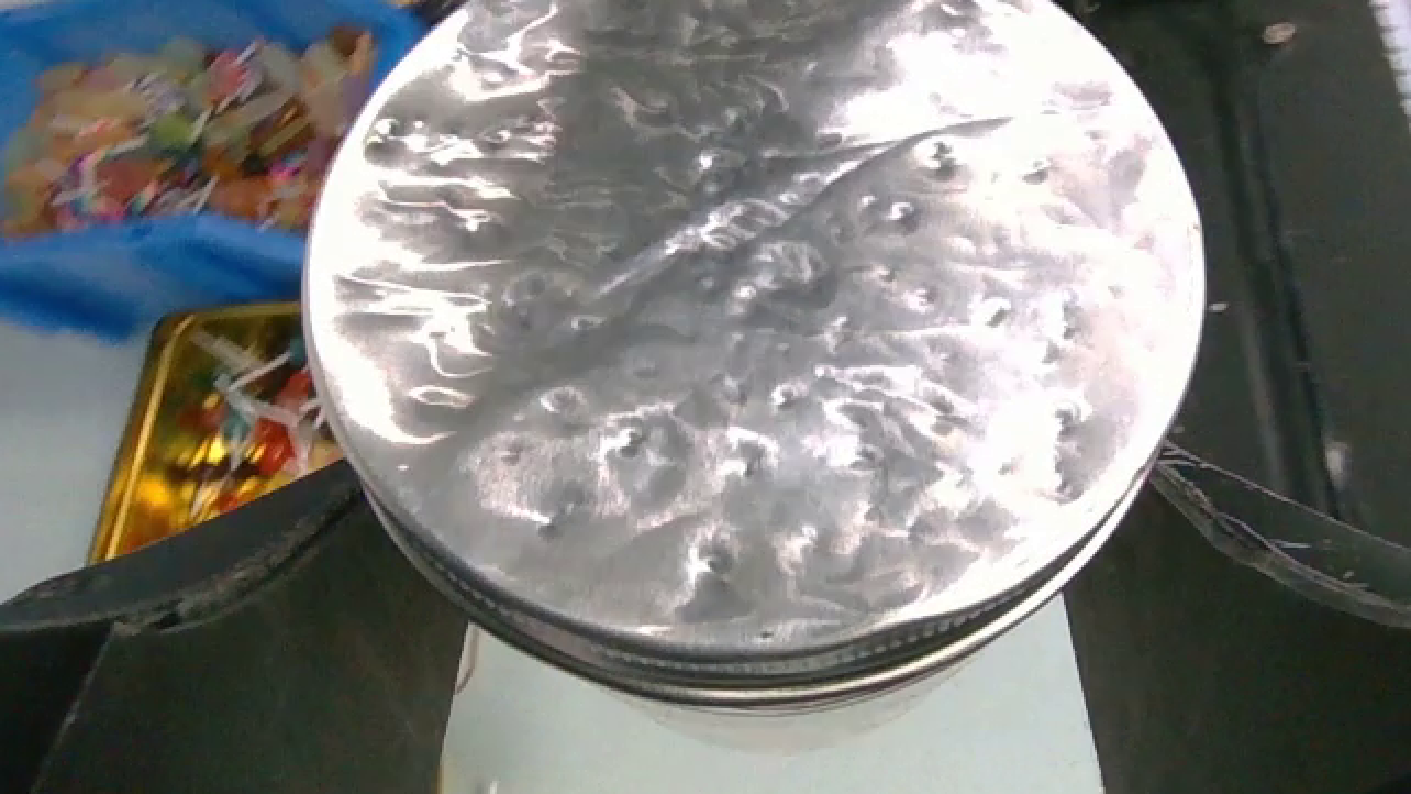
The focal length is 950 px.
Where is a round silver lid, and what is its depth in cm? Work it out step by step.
Position in the image: (752, 280)
Edge pixels: (306, 293), (1201, 293)
Span in the image = 1201 - 306 = 895 px
Real span: about 7.9 cm
Distance = focal length * real span / span in the image = 950 * 7.9 / 895 = 8.4 cm
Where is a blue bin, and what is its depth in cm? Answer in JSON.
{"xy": [93, 280], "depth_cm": 45.1}
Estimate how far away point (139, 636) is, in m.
0.061
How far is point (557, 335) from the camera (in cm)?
8.2
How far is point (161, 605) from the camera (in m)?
0.067
